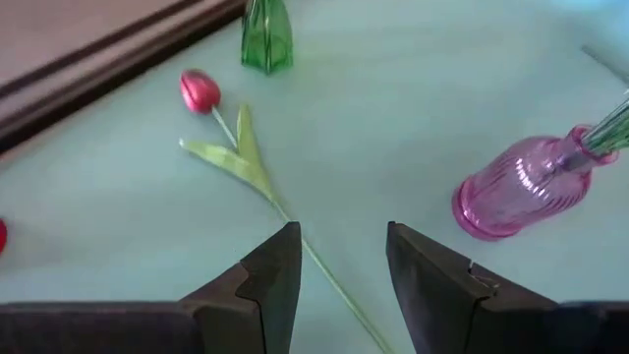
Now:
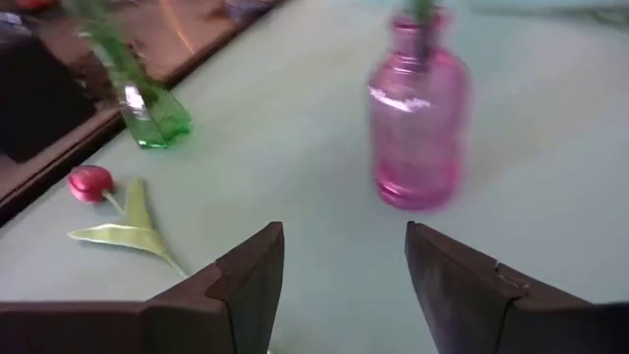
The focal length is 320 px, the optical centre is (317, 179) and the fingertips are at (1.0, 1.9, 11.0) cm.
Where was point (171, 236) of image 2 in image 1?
[275, 180]
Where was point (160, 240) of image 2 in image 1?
[269, 185]
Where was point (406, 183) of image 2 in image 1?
[480, 218]
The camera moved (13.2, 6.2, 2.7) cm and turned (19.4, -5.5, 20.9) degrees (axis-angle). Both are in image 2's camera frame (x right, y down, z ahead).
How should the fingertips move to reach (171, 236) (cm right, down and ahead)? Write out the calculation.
Same point in image 1: (275, 180)
Lens distortion: small
With the camera's turn undone = (275, 180) rotated by (-19.4, 5.5, -20.9) degrees = (328, 300)
Disparity in x = 328 - 171 = 157 px
Pixels from centre = 328 - 317 = 11 px
Depth = (focal length × move right - pixels from centre × move ahead) / disparity = (320 × 13.2 - 11 × 2.7) / 157 = (4224 - 29.7) / 157 = 4194.3 / 157 = 26.7 cm
Right of the camera = (x - centre x) × depth / focal length = (171 - 317) × 26.7 / 320 = -12.2 cm
Down from the camera = (y - centre y) × depth / focal length = (236 - 179) × 26.7 / 320 = 4.8 cm
From the fingertips = (right, down, depth) - fingertips = (-12.2, 4.8, 26.7) - (1.0, 1.9, 11.0) = (-13.2, 2.9, 15.7) cm
Between the fingers? no
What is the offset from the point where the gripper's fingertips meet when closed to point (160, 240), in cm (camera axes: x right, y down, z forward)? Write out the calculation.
Same point in image 1: (269, 185)
Lens distortion: small
With the camera's turn undone = (269, 185) rotated by (-19.4, 5.5, -20.9) degrees = (324, 308)
Disparity in x = 324 - 160 = 164 px
Pixels from centre = 324 - 317 = 7 px
Depth = (focal length × move right - pixels from centre × move ahead) / disparity = (320 × 13.2 - 7 × 2.7) / 164 = (4224 - 18.9) / 164 = 4205.1 / 164 = 25.6 cm
Right of the camera = (x - centre x) × depth / focal length = (160 - 317) × 25.6 / 320 = -12.6 cm
Down from the camera = (y - centre y) × depth / focal length = (240 - 179) × 25.6 / 320 = 4.9 cm
From the fingertips = (right, down, depth) - fingertips = (-12.6, 4.9, 25.6) - (1.0, 1.9, 11.0) = (-13.6, 3.0, 14.6) cm
Between the fingers? no
